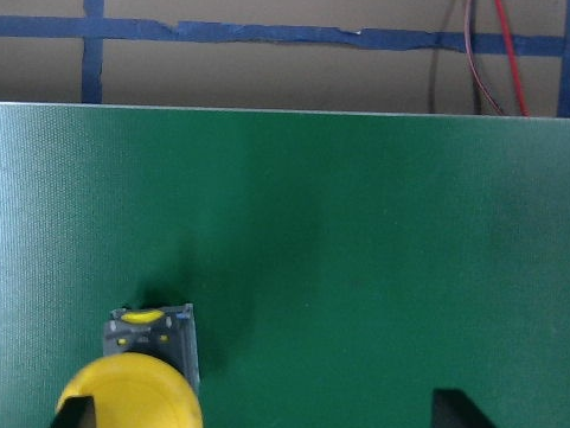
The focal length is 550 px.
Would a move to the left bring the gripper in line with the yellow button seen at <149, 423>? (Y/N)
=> Y
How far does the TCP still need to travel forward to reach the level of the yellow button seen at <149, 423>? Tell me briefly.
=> Around 0.2 inches to go.
